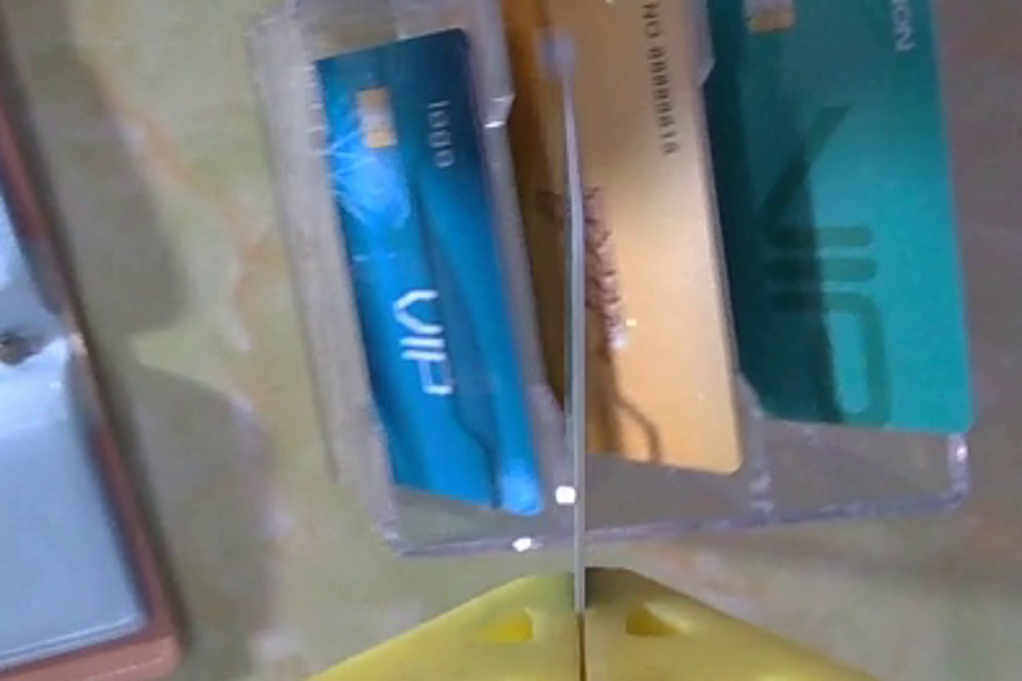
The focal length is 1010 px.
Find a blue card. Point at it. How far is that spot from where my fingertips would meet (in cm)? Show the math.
Where the fingertips would meet: pixel (579, 621), depth ≈ 9.3 cm
Blue card: pixel (402, 120), depth ≈ 18.5 cm
Forward = object depth − fingertip depth = 18.5 − 9.3 = 9.2 cm
Right of the fingertips ≈ -3.1 cm
Down from the fingertips ≈ -5.6 cm
Total distance = √(forward² + right² + down²) = √(9.2² + (-3.1)² + (-5.6)²) = 11.2 cm
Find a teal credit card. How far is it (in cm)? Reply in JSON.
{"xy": [826, 110], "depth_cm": 16.8}
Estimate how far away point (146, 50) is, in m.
0.212
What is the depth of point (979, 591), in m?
0.242
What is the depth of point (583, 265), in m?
0.183
